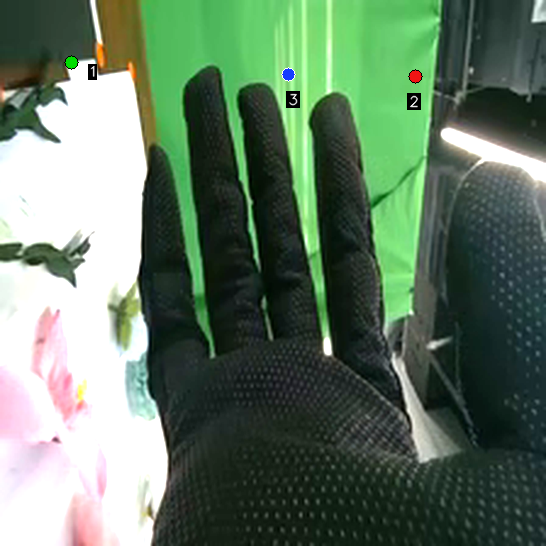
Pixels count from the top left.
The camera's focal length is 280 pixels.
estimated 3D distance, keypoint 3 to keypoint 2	37.8 cm
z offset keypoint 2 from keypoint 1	60.0 cm
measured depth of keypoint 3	82.5 cm
